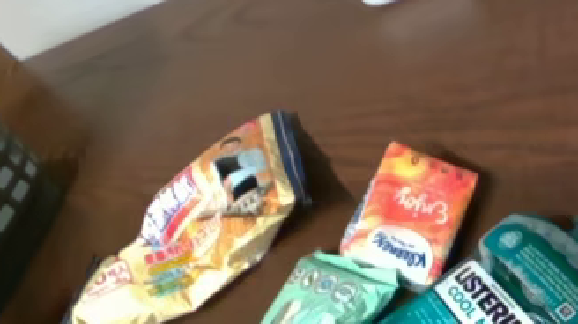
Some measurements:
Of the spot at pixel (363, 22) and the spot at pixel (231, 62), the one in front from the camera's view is the spot at pixel (363, 22).
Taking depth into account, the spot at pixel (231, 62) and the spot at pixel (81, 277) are 25.8cm apart.
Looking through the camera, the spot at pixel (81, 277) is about 50.8cm away.
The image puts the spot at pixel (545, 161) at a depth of 32.8cm.
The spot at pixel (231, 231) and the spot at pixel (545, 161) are 19.1cm apart.
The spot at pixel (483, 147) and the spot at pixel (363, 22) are 19.2cm apart.
